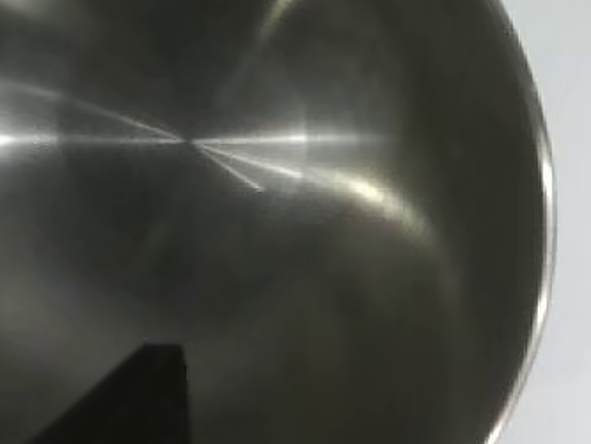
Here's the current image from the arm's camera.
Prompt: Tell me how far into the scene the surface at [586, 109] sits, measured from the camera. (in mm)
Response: The camera is 276mm from the surface at [586, 109].

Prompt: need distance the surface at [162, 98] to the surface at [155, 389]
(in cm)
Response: Estimated: 15.9cm.

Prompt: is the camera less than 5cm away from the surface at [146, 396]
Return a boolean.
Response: False

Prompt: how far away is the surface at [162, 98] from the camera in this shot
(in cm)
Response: I'd estimate 25.6cm.

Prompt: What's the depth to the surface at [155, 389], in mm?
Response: Depth: 108mm.

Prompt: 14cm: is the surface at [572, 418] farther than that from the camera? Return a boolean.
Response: True

